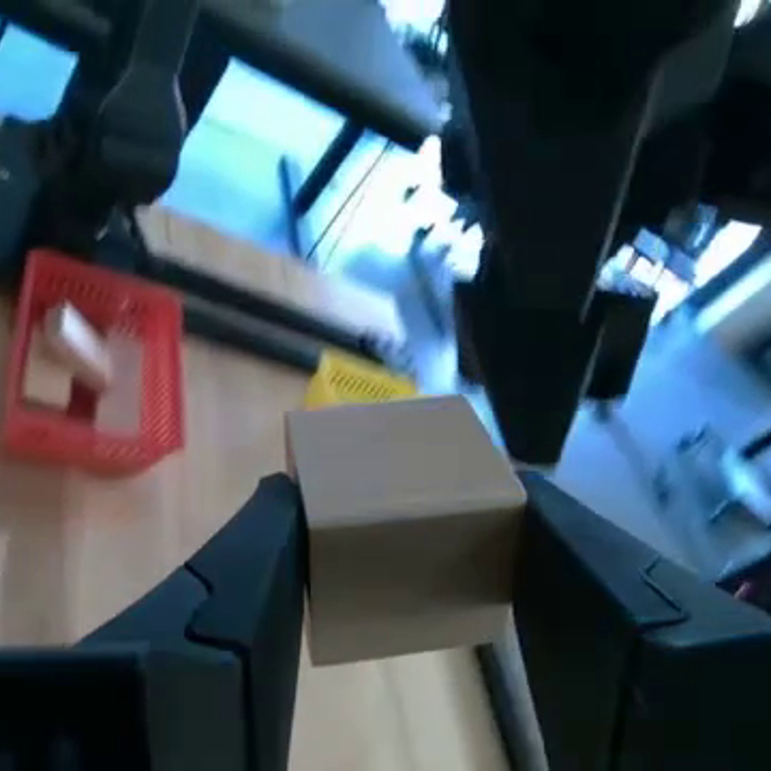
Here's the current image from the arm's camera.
[request] open gripper how much for the tan cube at (x=414, y=495)?
[reply] 2.8 cm
[request] Can you tell how far the tan cube at (x=414, y=495) is from the camera?
A. 9.0 cm
B. 4.8 cm
[reply] A
